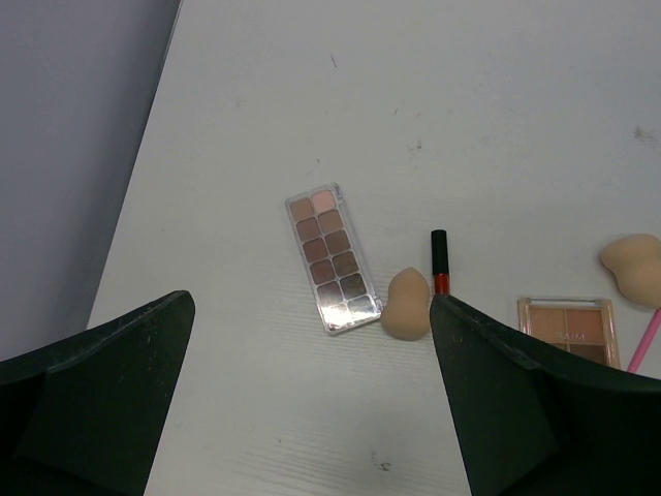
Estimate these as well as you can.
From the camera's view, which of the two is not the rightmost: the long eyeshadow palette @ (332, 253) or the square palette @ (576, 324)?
The long eyeshadow palette

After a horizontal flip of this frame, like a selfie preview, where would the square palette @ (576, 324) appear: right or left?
Left

